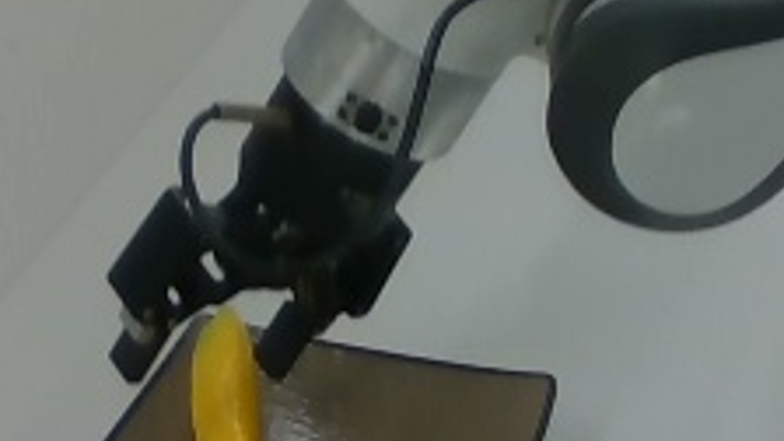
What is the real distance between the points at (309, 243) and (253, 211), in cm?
4.5
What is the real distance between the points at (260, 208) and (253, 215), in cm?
0.7
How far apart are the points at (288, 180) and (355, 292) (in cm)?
12.0
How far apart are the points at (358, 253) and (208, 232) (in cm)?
11.9
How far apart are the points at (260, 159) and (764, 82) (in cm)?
23.9
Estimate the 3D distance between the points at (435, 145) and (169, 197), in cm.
11.9
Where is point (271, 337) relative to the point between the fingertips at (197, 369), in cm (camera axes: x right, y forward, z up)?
3.5, 2.5, 1.5
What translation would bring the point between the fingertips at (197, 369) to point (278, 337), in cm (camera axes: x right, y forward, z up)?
3.8, 2.1, 1.5
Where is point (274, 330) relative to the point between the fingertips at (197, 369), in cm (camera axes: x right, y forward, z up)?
3.7, 2.3, 1.9
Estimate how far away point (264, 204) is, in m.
0.94
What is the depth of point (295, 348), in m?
1.04
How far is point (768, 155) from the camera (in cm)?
80.7
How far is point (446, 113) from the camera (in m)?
0.90
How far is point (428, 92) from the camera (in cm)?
88.8
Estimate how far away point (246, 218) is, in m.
0.94
